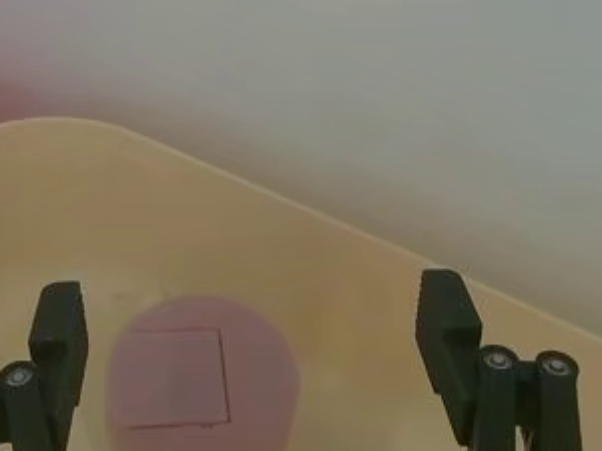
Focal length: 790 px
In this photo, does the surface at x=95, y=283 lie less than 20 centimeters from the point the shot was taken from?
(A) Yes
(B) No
B

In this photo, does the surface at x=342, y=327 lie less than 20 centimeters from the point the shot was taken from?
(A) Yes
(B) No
B

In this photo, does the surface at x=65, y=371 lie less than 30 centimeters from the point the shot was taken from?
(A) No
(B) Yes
B

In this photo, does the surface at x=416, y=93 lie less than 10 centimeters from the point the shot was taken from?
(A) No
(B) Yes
A

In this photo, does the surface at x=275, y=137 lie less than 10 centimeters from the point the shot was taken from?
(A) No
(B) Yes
A

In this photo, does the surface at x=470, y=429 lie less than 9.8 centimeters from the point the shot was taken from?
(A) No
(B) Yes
A

